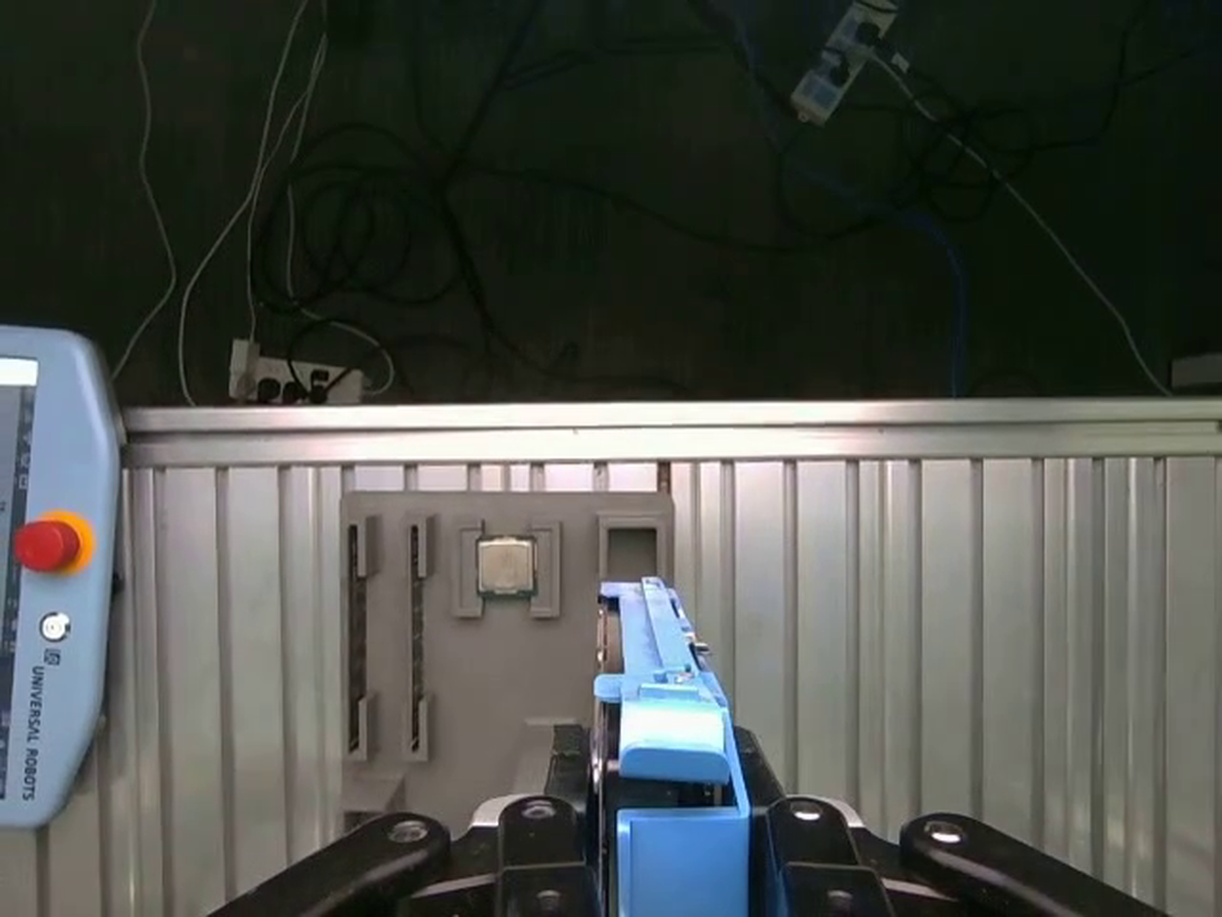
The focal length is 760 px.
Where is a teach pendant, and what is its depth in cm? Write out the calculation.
Pixel: (48, 591)
Edge pixels: (62, 331), (62, 807)
Apparent span = 807 - 331 = 476 px
Real span ≈ 28.2 cm
Depth = focal length * real span / apparent span = 760 * 28.2 / 476 = 45.0 cm
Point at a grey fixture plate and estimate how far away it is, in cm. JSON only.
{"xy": [382, 631], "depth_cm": 46.5}
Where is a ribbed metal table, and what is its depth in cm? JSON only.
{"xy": [955, 614], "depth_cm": 48.1}
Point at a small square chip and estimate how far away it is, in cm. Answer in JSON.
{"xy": [505, 566], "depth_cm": 45.5}
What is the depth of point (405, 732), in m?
0.45
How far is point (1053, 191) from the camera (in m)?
1.31
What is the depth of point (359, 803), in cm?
43.5
